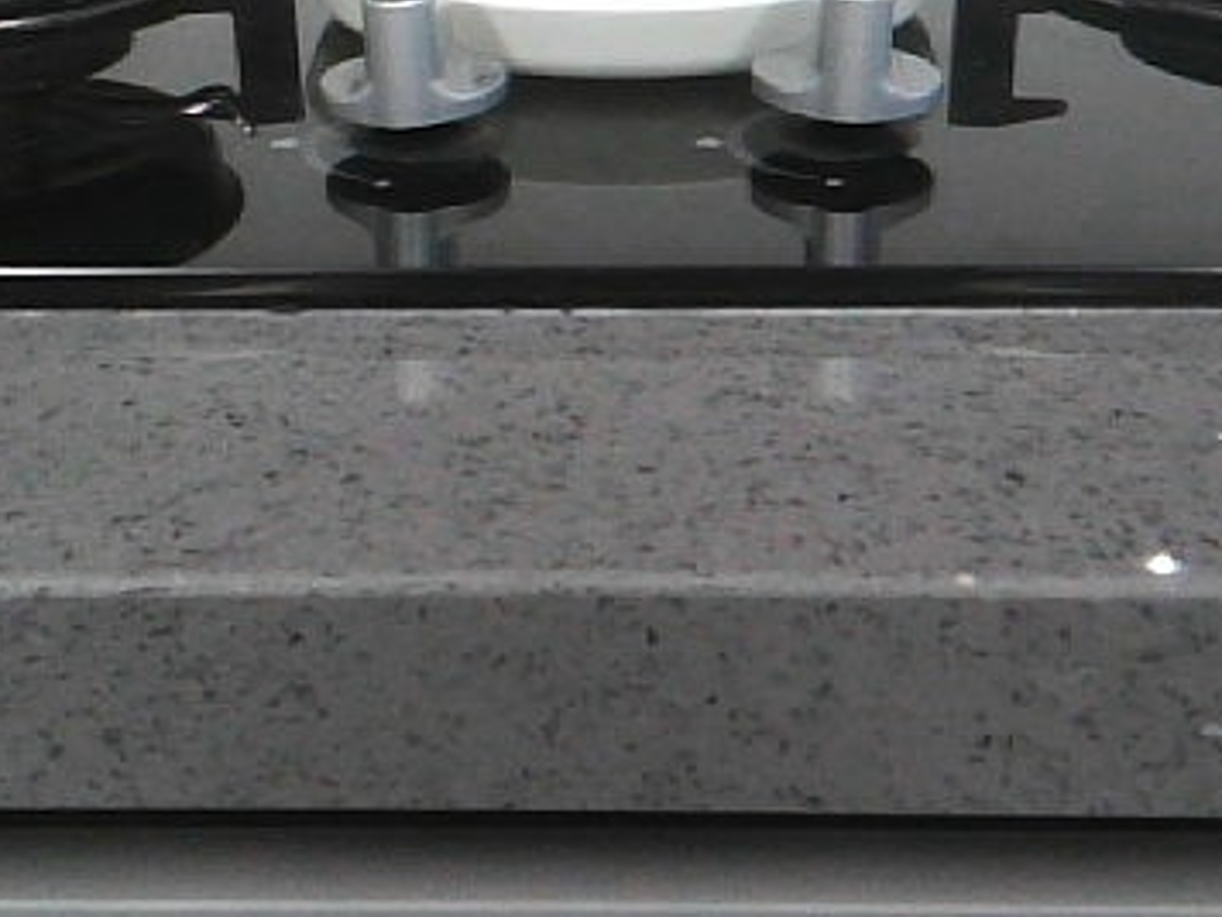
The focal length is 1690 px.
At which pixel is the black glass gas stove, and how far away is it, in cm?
(159, 70), 83.6 cm
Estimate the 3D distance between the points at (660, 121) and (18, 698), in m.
0.217
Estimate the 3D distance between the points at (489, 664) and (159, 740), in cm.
5.0
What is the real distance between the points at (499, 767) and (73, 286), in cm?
12.9
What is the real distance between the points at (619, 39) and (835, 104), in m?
0.067
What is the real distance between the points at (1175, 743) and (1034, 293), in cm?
9.4
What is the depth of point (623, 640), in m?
0.235
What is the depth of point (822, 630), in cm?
23.4
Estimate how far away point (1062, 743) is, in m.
0.241
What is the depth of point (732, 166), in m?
0.408
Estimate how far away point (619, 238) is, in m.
0.864
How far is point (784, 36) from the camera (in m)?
0.401
